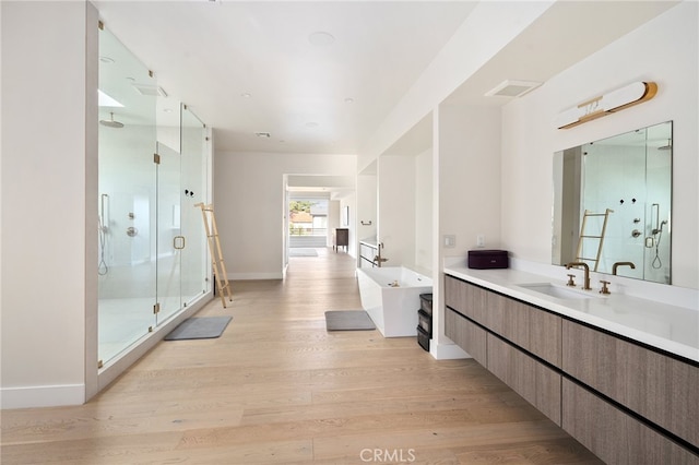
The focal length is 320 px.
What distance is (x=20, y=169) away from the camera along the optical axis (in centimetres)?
218

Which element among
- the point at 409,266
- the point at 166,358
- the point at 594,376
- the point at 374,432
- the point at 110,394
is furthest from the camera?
the point at 409,266

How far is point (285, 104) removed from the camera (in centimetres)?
436

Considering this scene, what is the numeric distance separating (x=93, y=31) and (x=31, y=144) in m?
0.93

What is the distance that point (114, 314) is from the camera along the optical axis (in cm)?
280

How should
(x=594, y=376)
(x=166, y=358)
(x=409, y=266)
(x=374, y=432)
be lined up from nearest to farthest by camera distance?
(x=594, y=376)
(x=374, y=432)
(x=166, y=358)
(x=409, y=266)

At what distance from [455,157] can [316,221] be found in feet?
51.3

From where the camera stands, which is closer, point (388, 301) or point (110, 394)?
point (110, 394)

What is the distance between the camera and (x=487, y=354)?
230 centimetres

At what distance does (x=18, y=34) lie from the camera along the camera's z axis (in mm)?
2184

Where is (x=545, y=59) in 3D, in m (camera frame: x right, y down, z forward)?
(1.32, -1.17, 2.19)

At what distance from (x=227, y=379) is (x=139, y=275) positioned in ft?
4.96

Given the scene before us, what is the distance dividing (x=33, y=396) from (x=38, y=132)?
5.93 ft

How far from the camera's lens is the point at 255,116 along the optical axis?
484 centimetres

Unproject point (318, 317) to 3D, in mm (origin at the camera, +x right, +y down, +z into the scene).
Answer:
(-417, 1134, 4340)

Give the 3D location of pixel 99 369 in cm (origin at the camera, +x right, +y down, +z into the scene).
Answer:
(-191, 105, 248)

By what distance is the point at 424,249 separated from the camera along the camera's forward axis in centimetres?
541

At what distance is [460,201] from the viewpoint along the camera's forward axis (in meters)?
3.05

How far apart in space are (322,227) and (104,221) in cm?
1573

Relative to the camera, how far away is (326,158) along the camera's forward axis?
756 cm

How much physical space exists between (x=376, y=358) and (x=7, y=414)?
8.72 feet

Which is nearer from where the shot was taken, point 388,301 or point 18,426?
point 18,426

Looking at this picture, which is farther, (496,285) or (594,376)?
(496,285)
